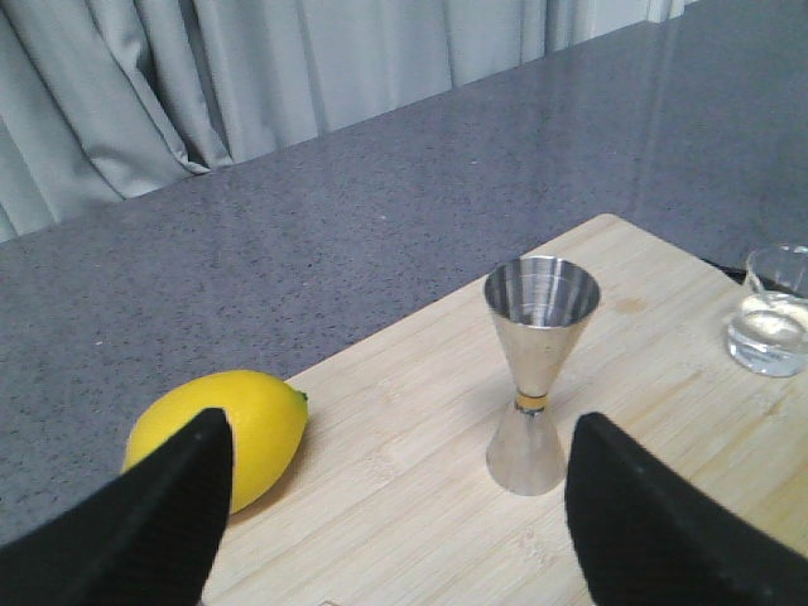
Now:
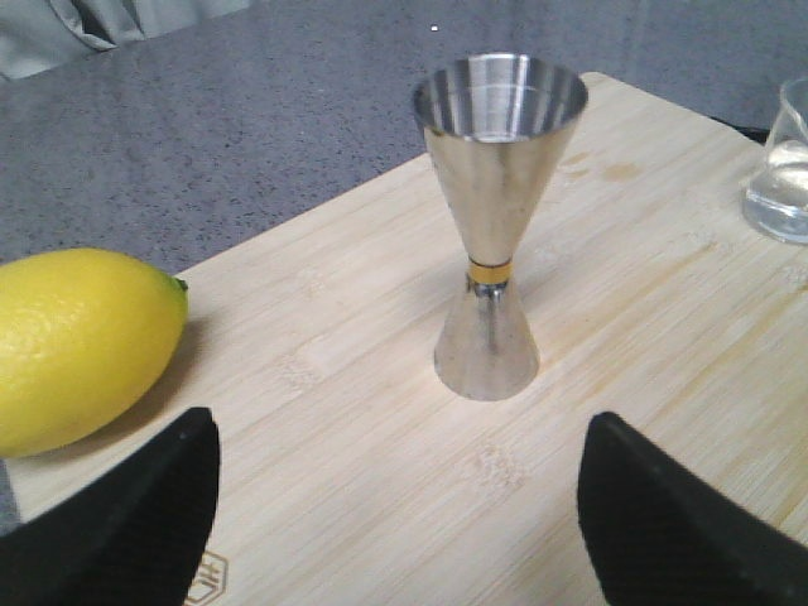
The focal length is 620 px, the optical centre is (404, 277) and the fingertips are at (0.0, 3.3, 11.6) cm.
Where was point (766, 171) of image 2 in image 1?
[741, 315]
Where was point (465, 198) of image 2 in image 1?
[518, 356]
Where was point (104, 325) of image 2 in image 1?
[261, 429]
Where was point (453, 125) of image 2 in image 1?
[511, 301]
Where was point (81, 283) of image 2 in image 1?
[246, 398]
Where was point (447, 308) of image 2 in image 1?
[495, 419]
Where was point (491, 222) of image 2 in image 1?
[535, 371]
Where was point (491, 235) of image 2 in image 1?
[534, 378]
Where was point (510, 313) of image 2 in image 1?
[546, 429]
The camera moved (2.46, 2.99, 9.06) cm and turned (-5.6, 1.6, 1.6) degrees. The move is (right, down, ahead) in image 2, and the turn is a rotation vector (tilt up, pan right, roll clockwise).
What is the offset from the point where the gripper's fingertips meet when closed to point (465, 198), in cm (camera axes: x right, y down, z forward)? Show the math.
In image 1: (518, 356)
Lens distortion: small
With the camera's turn undone = (518, 356) rotated by (5.6, -1.6, -1.6) degrees = (501, 292)
Disparity in y = 292 − 198 = 94 px
Pixels from centre = 292 − 277 = 15 px
Depth = (focal length × move down − pixels from centre × move ahead) / disparity = (620 × 2.99 − 15 × 9.06) / 94 = (1853.8 − 135.9) / 94 = 1717.9 / 94 = 18.3 cm
Right of the camera = (x − centre x) × depth / focal length = (465 − 404) × 18.3 / 620 = 1.8 cm
Down from the camera = (y − centre y) × depth / focal length = (198 − 277) × 18.3 / 620 = -2.3 cm
Offset = (right, down, depth) − fingertips = (1.8, -2.3, 18.3) − (0.0, 3.3, 11.6) = (1.8, -5.6, 6.7) cm
Between the fingers? no
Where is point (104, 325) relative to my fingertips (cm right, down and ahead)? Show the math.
In image 1: (261, 429)
Lens distortion: small
With the camera's turn undone = (261, 429) rotated by (5.6, -1.6, -1.6) degrees = (249, 371)
Disparity in x = 249 − 104 = 145 px
Pixels from centre = 249 − 404 = -155 px
Depth = (focal length × move right − pixels from centre × move ahead) / disparity = (620 × 2.46 − (-155) × 9.06) / 145 = (1525.2 − (-1404.3)) / 145 = 2929.5 / 145 = 20.2 cm
Right of the camera = (x − centre x) × depth / focal length = (104 − 404) × 20.2 / 620 = -9.8 cm
Down from the camera = (y − centre y) × depth / focal length = (325 − 277) × 20.2 / 620 = 1.6 cm
Offset = (right, down, depth) − fingertips = (-9.8, 1.6, 20.2) − (0.0, 3.3, 11.6) = (-9.8, -1.7, 8.6) cm
Between the fingers? no
